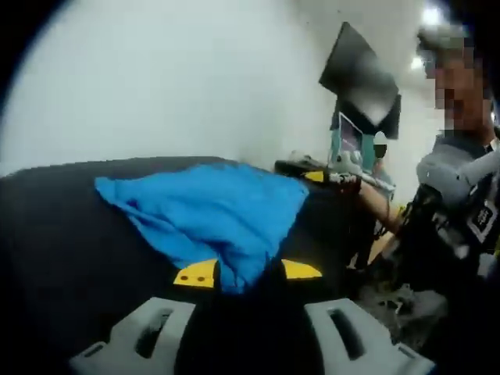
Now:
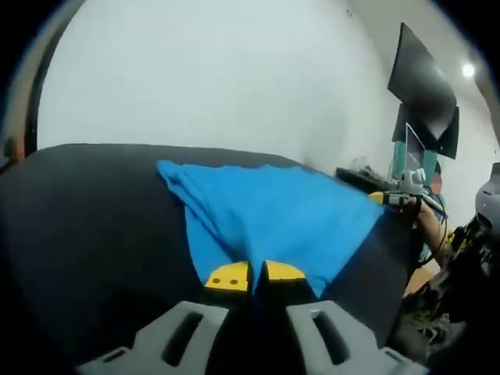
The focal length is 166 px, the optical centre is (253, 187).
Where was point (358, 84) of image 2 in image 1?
[294, 78]
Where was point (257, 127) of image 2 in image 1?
[189, 131]
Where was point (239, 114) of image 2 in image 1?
[171, 120]
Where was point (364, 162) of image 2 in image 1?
[303, 152]
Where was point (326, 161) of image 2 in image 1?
[264, 154]
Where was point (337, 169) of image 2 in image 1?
[277, 161]
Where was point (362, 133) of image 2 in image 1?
[299, 125]
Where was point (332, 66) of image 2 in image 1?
[267, 62]
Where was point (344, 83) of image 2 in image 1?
[278, 79]
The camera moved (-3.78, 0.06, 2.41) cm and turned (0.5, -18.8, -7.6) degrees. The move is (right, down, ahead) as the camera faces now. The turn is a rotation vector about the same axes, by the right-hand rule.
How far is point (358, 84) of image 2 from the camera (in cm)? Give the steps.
In image 1: (294, 78)
Lens distortion: too large to triangulate
Estimated depth ~ 100.3 cm
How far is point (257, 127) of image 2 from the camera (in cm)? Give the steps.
In image 1: (189, 131)
Lens distortion: too large to triangulate
Estimated depth ~ 73.2 cm
